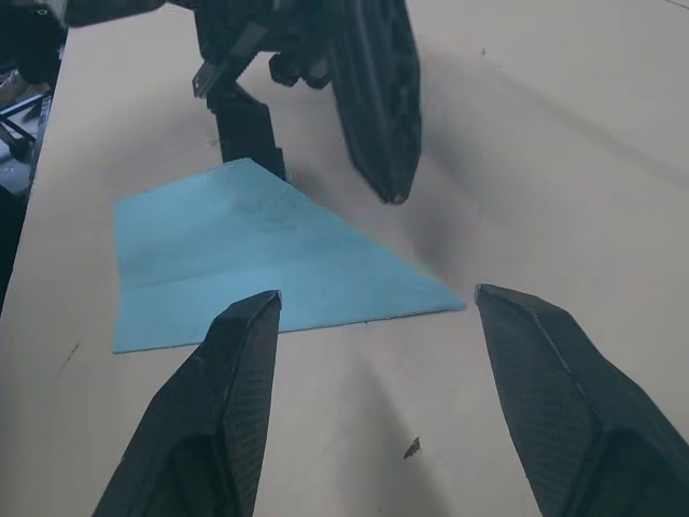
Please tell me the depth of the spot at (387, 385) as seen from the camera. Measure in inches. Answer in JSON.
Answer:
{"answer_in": 5.5}
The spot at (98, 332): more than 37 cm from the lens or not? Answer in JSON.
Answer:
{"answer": false}
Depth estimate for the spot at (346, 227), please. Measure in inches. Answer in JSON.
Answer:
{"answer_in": 7.2}
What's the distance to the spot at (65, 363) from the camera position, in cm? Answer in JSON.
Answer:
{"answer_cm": 17.8}
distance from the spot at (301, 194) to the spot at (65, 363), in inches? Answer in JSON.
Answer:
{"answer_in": 5.0}
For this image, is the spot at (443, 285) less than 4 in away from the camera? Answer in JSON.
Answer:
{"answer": false}
